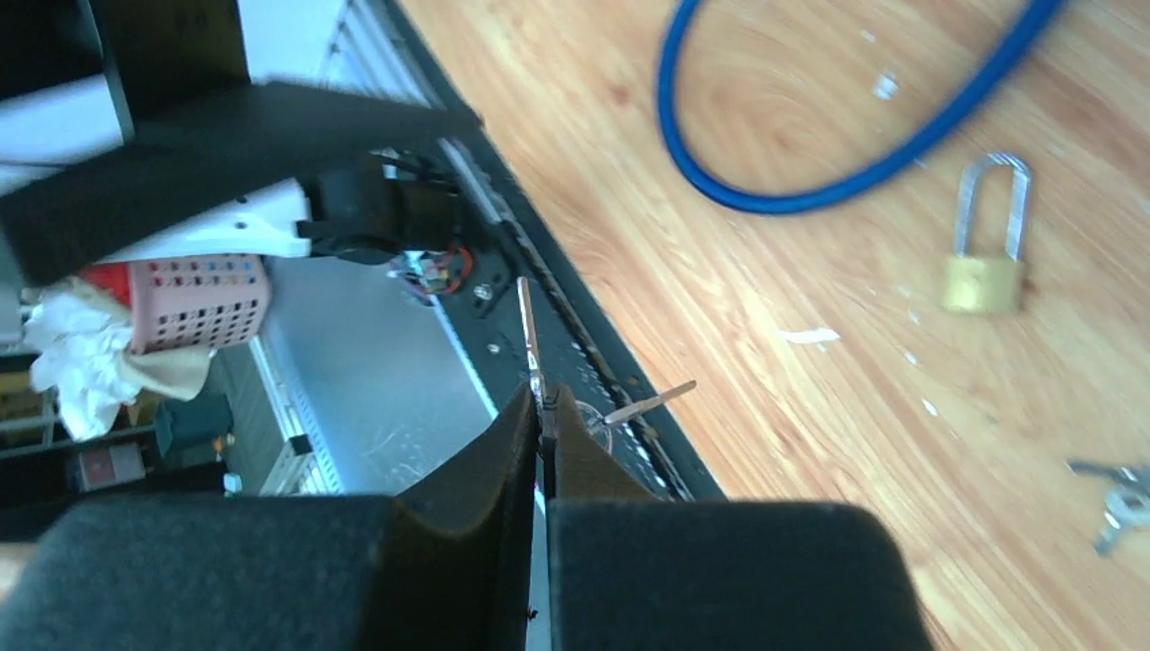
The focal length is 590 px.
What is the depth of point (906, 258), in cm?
29.8
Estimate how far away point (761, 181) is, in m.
0.35
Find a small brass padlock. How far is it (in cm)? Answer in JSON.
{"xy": [983, 278], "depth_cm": 26.7}
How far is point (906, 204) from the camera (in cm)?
29.6
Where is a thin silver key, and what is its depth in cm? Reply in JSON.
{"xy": [1119, 521], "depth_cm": 25.1}
